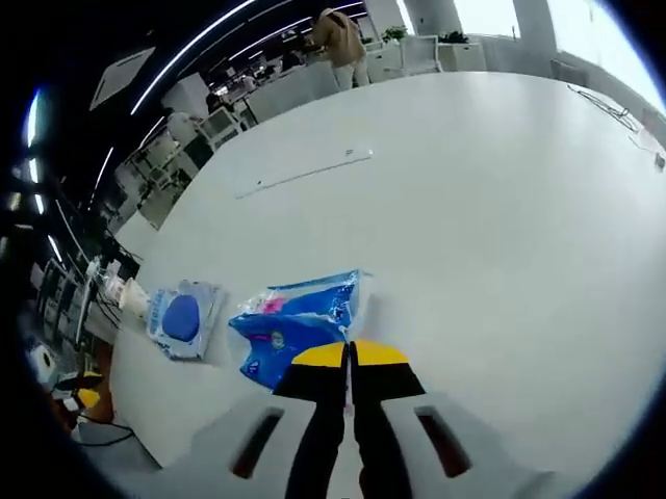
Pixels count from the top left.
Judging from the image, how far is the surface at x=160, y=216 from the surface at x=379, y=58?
4525mm.

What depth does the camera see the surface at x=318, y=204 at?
345mm.

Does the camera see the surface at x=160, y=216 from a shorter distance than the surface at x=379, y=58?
No.

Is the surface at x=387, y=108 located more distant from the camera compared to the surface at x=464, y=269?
Yes.

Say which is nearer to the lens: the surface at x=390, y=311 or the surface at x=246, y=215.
The surface at x=390, y=311.

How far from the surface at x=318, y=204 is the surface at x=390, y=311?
208mm.

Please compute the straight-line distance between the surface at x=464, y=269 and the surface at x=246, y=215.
390mm.

